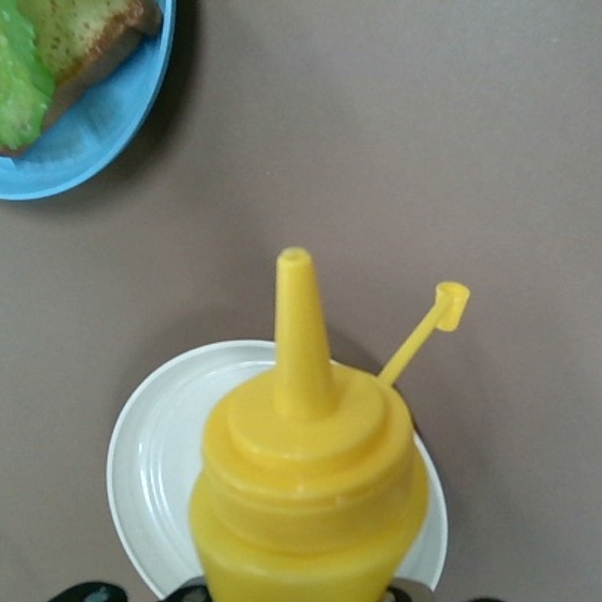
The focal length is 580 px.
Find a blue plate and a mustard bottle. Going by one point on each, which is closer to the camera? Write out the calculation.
Blue plate: pixel (90, 135), depth ≈ 29.5 cm
Mustard bottle: pixel (309, 504), depth ≈ 9.0 cm
Comparison: 9.0 < 29.5
Answer: mustard bottle
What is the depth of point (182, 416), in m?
0.332
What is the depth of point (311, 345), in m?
0.093
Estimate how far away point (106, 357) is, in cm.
34.5
